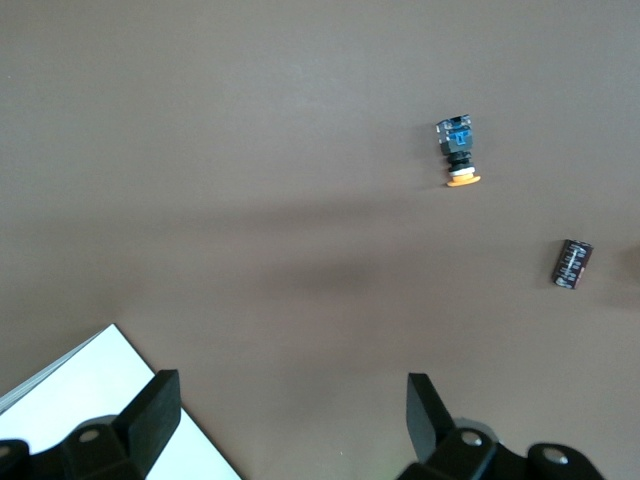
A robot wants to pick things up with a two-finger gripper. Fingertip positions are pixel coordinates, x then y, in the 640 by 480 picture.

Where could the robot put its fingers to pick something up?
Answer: [[567, 231], [567, 292]]

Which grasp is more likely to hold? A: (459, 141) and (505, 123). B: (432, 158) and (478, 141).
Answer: B

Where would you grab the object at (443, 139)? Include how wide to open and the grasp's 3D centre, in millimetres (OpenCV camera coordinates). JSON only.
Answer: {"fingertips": [[434, 155], [474, 145]], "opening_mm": 51, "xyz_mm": [164, -113, 479]}

